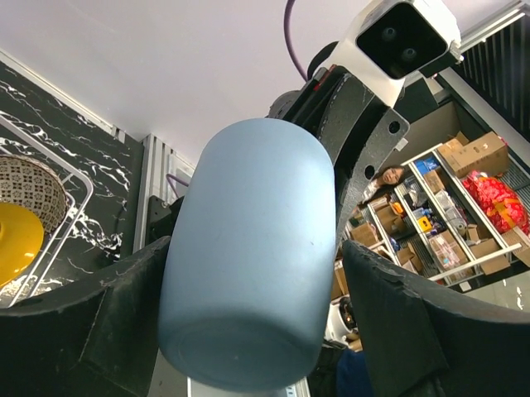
Distance of the yellow plate at <21, 227> from the gripper fingertips?
a) 1.028 m b) 0.327 m c) 0.580 m
b) 0.327 m
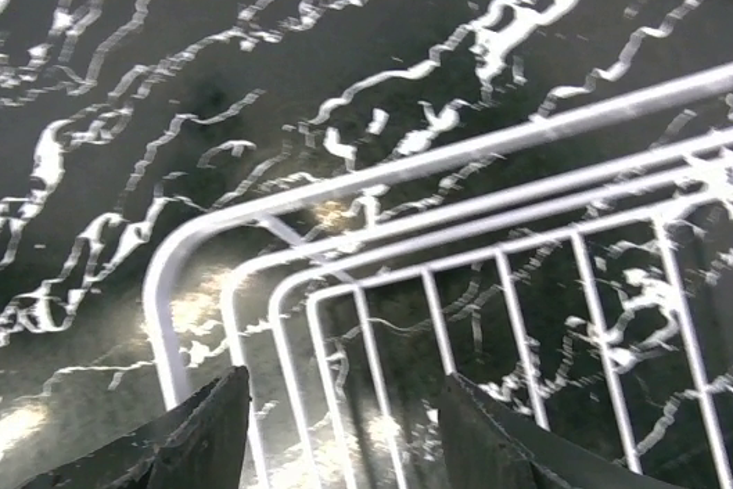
Distance of the dish rack at <345, 266> from the gripper fingertips?
a) 0.168 m b) 0.106 m
b) 0.106 m
